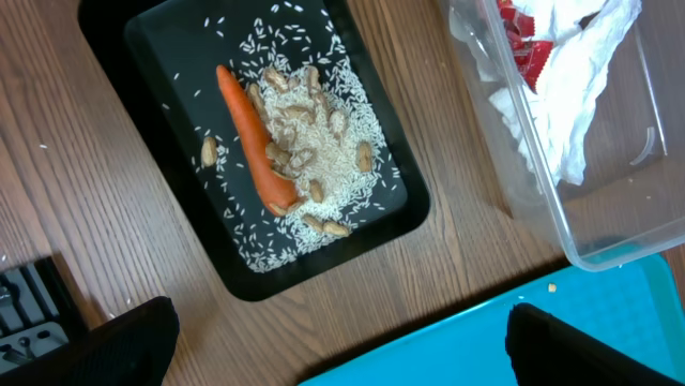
**Question:** need to line the fingers up with the black tray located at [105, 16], which way, left or right?
(A) right
(B) left
**Answer:** (B) left

**Question:** Find the left/right offset of the carrot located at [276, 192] relative to the tips of the gripper.
(A) right by 0.059 m
(B) left by 0.059 m
**Answer:** (B) left by 0.059 m

**Question:** Project the fingertip-to-black tray vector onto the approach axis: how long is it?
(A) 0.526 m
(B) 0.251 m
**Answer:** (B) 0.251 m

**Question:** What's the approach distance from the fingertips to the carrot?
(A) 0.202 m
(B) 0.049 m
(C) 0.099 m
(D) 0.413 m
**Answer:** (A) 0.202 m

